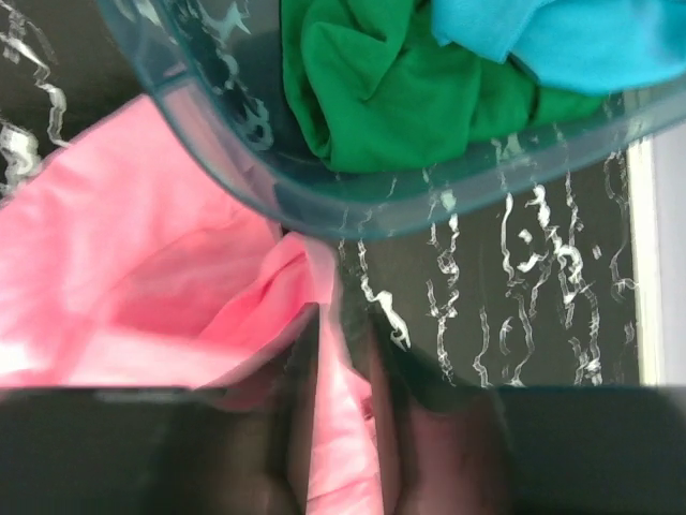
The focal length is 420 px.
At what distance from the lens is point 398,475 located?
0.249ft

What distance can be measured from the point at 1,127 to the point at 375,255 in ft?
0.633

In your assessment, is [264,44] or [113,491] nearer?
[113,491]

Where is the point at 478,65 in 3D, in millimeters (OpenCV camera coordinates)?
(61, -91, 193)

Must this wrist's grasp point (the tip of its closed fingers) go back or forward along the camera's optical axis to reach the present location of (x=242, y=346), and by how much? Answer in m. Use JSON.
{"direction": "forward", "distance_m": 0.067}

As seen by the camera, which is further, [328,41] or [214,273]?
[214,273]

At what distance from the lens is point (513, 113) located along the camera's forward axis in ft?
0.646

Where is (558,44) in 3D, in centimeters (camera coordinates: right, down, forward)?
(9.3, -9.6, 18.3)

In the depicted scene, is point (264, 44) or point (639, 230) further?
point (639, 230)

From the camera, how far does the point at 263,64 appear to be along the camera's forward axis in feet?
0.688

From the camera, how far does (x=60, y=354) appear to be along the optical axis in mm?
202

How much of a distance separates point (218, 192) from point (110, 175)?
0.048m

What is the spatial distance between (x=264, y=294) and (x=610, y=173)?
0.260m

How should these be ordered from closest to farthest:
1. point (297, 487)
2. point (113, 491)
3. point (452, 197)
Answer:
point (113, 491) < point (297, 487) < point (452, 197)

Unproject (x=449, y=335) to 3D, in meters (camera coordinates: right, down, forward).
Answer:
(0.070, 0.050, 0.286)

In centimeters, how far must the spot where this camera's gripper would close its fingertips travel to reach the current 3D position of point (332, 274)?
9.1

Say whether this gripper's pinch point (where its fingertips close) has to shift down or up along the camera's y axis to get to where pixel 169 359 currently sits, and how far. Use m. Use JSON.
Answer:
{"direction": "down", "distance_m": 0.029}

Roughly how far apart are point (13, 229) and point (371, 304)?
0.186 meters

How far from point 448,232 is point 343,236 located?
5.12 inches

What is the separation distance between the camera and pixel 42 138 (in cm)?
18.9

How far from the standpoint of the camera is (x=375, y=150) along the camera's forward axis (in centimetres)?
18.2

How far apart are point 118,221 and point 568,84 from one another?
218 mm

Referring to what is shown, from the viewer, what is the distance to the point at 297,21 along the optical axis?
0.670 ft

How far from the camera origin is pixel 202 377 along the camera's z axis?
210 millimetres

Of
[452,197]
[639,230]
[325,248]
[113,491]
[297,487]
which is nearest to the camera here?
[113,491]

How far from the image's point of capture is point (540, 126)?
203 millimetres

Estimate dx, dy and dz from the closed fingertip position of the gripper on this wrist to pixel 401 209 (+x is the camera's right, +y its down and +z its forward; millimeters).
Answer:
(23, -40, 13)
